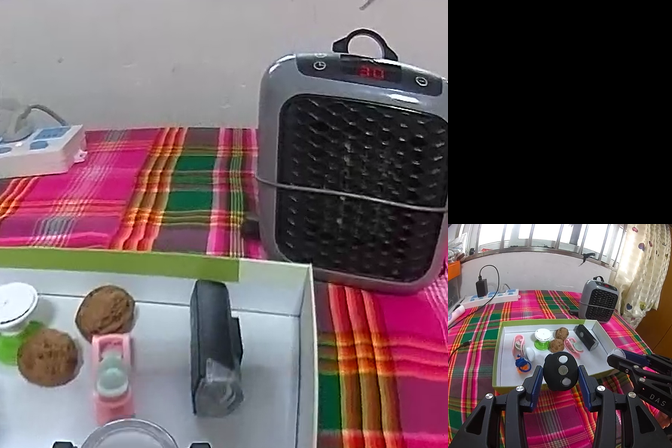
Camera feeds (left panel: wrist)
camera range to the grey fan heater near 363,174 (cm) = 23.6
camera range to pixel 139,30 (cm) = 53.7
depth of pixel 395,436 (cm) = 18.7
depth of pixel 375,25 (cm) = 51.4
more remote of pixel 81,422 and pixel 184,46 = pixel 184,46
camera proximity pixel 88,425 vs pixel 35,59 = pixel 88,425
pixel 395,436 / the grey fan heater near 363,174 distance (cm) = 12.8
spatial distance pixel 88,425 to pixel 184,46 (cm) = 47.7
